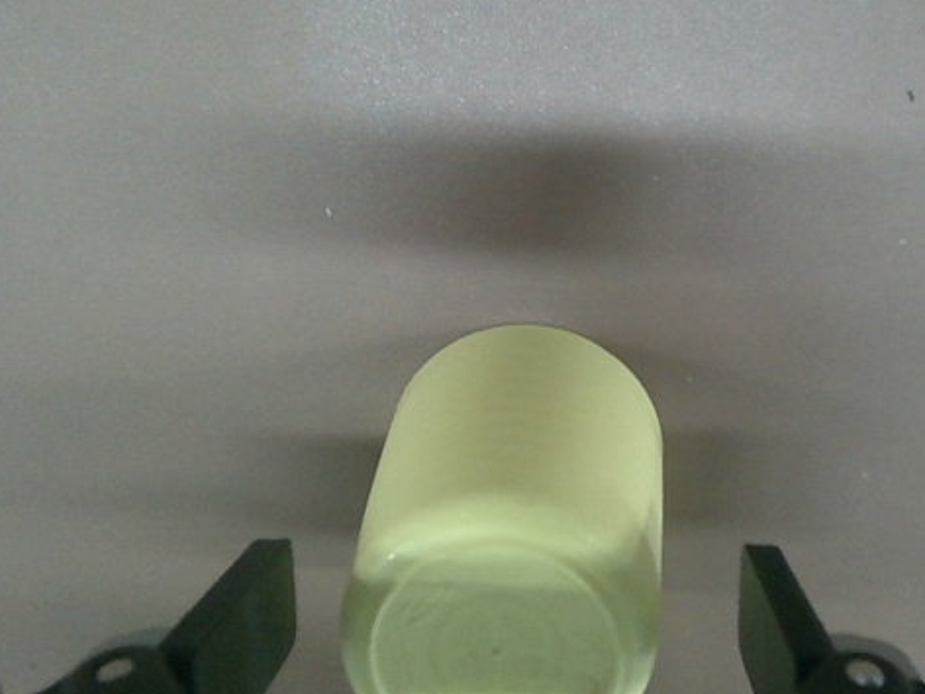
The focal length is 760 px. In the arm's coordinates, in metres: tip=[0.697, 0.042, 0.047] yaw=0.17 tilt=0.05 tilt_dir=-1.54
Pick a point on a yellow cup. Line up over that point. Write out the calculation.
Yellow cup: at (506, 583)
Going straight down, the gripper lands at: (525, 563)
Offset right in the picture ≈ -0.001 m
Offset up in the picture ≈ 0.016 m (as if seen from straight overhead; perspective puts the point's pixel below the landing spot)
Picture right, in the arm's axes = (cos(yaw), sin(yaw)) = (cos(0.17), sin(0.17)) = (0.986, 0.169)
Picture up, in the arm's axes = (-sin(yaw), cos(yaw)) = (-0.169, 0.986)
Move = offset right · picture right + offset up · picture up = -0.001 · (0.986, 0.169) + 0.016 · (-0.169, 0.986) = (-0.004, 0.016) m
Target = tip + move = (0.697, 0.042) + (-0.004, 0.016) = (0.693, 0.058) m
Distance to move = √((-0.004)² + 0.016²) = 0.016 m
Lined up to begin with (within 0.02 m)? 0.016 < 0.02, so yes
